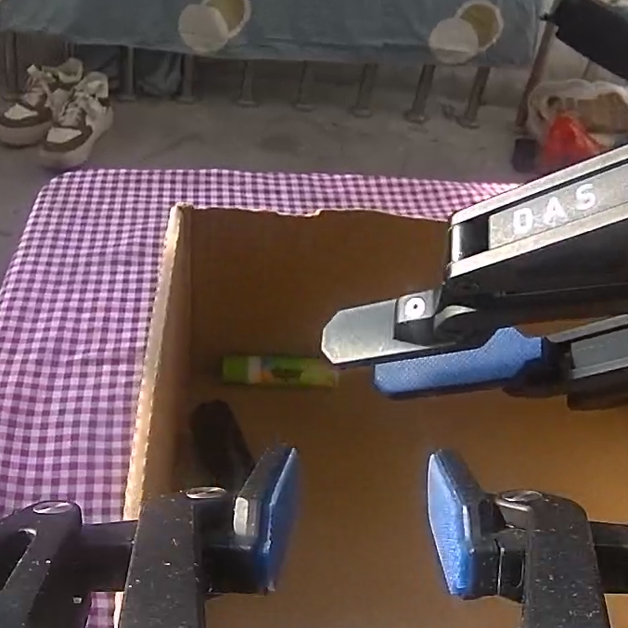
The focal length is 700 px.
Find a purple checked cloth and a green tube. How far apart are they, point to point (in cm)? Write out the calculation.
Purple checked cloth: pixel (57, 321), depth ≈ 37.7 cm
Green tube: pixel (277, 372), depth ≈ 36.5 cm
Difference across the image ≈ 13.5 cm
Depth difference = 37.7 − 36.5 = 1.2 cm
Straight-line distance = √(difference across the image² + depth difference²) = √(13.5² + 1.2²) = 13.6 cm
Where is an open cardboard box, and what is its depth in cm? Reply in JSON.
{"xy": [234, 284], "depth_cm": 34.2}
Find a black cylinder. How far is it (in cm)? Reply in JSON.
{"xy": [220, 442], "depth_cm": 31.7}
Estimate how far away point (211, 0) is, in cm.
132.8
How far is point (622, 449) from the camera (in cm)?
37.6
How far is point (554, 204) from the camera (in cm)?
14.0
